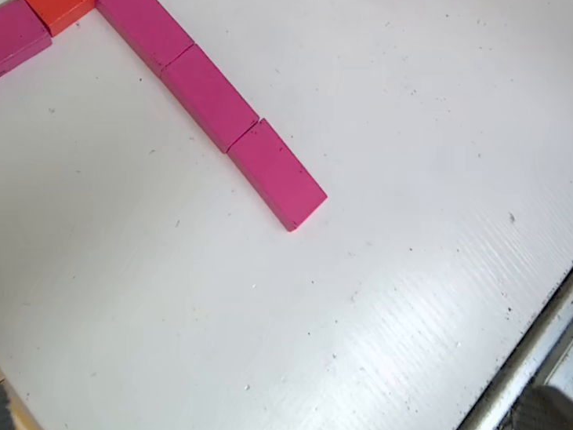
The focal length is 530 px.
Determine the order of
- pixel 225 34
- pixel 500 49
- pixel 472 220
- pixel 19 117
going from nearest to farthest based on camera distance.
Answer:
1. pixel 19 117
2. pixel 225 34
3. pixel 472 220
4. pixel 500 49

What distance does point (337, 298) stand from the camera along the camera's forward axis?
0.322 meters

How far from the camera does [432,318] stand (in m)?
0.336

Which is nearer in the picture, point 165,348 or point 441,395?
point 165,348

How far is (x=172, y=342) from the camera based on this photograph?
0.968ft

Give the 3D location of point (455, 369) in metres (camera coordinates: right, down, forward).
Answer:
(0.099, 0.082, 0.336)

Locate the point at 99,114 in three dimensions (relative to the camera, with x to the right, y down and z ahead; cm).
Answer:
(-11.0, -5.6, 29.9)

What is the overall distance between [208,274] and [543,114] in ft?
0.863

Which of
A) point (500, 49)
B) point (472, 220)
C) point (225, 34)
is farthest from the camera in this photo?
point (500, 49)

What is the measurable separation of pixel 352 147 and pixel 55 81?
0.186 metres

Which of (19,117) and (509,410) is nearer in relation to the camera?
(19,117)

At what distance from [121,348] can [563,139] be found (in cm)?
32.3

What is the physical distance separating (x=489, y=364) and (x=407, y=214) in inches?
3.72

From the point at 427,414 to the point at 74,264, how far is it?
0.213 m

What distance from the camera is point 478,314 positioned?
345 mm

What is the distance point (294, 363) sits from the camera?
31.1 cm

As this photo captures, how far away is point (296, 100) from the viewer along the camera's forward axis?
33.3 centimetres

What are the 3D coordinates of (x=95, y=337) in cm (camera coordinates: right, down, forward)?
(-10.0, 5.7, 28.5)

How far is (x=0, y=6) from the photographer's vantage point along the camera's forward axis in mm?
291

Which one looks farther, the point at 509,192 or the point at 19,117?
the point at 509,192

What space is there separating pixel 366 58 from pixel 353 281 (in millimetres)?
139

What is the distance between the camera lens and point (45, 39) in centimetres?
28.7

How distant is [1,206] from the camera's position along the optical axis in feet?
0.918
